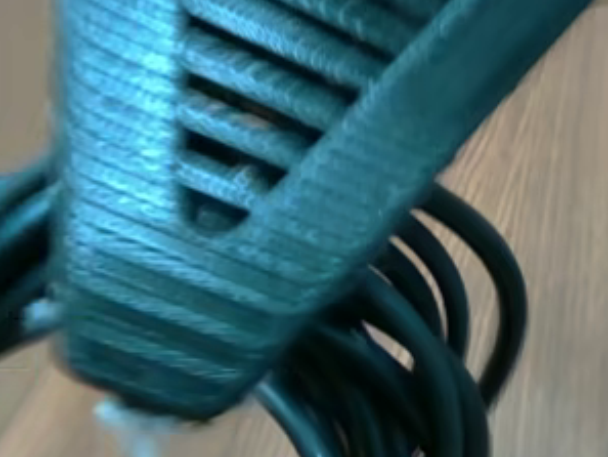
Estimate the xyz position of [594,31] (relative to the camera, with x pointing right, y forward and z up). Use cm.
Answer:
(32.4, 72.8, 21.9)

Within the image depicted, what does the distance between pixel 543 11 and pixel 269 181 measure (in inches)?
1.22

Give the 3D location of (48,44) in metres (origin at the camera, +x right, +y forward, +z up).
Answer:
(-0.260, 0.727, 0.188)

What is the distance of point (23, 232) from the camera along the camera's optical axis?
0.292 feet

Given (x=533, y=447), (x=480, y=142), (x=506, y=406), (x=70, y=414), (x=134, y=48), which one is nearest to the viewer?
(x=134, y=48)

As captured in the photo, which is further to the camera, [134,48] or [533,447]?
[533,447]

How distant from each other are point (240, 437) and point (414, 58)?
490 mm

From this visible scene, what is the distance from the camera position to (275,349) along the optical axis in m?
0.065

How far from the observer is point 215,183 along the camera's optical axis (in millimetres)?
63

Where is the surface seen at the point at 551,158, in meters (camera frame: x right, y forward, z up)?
(0.230, 0.603, 0.064)

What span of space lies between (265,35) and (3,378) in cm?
66.9

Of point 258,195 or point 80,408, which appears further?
point 80,408

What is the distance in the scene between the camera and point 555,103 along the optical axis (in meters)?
0.664

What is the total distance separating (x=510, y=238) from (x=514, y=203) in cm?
4.3

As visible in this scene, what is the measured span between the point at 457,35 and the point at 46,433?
640mm

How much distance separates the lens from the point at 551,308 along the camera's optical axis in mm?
481

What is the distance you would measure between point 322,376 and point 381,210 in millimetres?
38

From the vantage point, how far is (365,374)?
0.096 metres

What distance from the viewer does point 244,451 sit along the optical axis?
0.504 meters

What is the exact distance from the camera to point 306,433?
8.9 centimetres

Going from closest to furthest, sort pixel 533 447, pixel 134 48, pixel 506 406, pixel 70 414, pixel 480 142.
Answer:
pixel 134 48 → pixel 533 447 → pixel 506 406 → pixel 70 414 → pixel 480 142

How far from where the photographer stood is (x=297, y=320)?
65 mm

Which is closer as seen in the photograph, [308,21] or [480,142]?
[308,21]
